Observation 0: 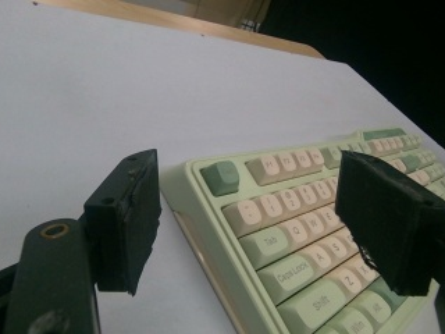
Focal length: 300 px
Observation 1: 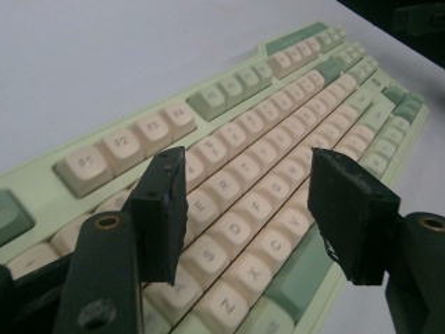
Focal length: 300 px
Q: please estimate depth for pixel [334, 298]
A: Roughly 0.147 m.
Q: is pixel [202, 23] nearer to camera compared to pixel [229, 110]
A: no
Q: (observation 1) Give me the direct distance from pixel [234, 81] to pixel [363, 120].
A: roughly 0.113 m
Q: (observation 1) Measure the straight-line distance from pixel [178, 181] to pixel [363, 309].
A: They're about 0.146 m apart.
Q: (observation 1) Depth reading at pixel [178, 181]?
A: 0.090 m.
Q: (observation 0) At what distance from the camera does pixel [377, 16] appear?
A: Close to 1.061 m.
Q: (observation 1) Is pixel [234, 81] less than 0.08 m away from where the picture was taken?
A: no
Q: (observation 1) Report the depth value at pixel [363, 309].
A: The camera is 0.171 m from pixel [363, 309].
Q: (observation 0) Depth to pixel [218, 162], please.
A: Its depth is about 0.176 m.
